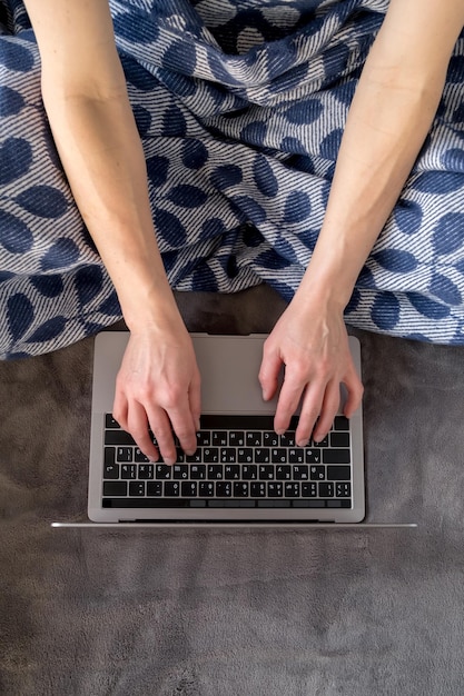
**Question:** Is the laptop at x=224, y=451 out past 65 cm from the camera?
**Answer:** Yes

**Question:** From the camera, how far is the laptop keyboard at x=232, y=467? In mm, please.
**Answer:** ~1129 mm

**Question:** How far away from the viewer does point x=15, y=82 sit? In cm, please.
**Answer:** ~99.7 cm

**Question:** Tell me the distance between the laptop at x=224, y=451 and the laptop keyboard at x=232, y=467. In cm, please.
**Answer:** ~1.9 cm

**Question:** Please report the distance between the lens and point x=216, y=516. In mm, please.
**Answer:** ~1123 mm

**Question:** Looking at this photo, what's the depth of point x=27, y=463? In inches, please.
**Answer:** ~46.4 in

